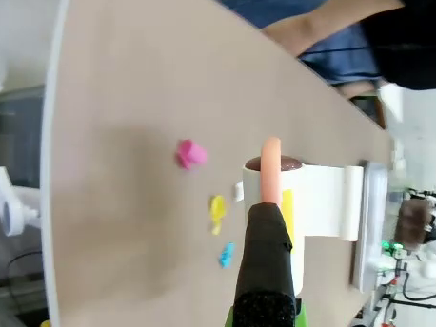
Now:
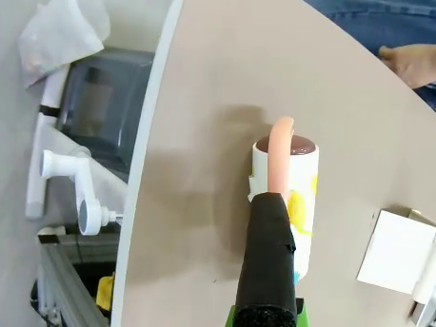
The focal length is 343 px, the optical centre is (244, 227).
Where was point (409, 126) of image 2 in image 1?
[292, 86]
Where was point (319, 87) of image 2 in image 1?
[195, 48]
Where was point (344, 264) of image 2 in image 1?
hidden
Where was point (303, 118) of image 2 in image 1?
[185, 74]
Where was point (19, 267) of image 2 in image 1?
out of view
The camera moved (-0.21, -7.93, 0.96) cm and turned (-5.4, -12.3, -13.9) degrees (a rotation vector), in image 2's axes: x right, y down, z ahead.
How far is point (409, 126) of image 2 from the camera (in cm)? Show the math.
Same point in image 1: (292, 86)
Lens distortion: too large to triangulate
Depth by eye ~ 41.1 cm
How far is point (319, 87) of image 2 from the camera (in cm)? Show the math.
Same point in image 1: (195, 48)
Lens distortion: too large to triangulate
Depth by eye ~ 26.6 cm
